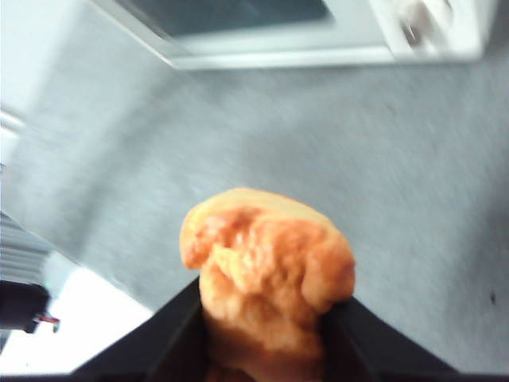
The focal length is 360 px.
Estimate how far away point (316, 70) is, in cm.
37.3
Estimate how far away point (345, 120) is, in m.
0.34
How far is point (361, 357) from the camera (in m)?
0.07
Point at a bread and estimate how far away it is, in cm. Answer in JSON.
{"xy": [267, 263], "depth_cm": 8.4}
